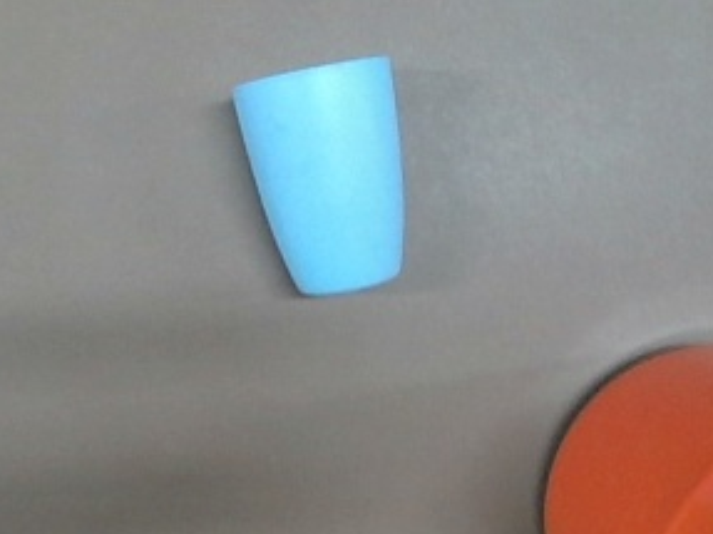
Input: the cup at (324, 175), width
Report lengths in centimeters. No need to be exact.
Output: 7 cm
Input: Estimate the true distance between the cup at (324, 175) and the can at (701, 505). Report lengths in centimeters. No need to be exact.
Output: 21 cm
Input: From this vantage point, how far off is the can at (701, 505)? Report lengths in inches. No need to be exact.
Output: 14 in
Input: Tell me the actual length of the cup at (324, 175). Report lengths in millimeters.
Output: 107 mm
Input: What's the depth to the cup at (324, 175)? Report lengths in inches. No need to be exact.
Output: 17 in
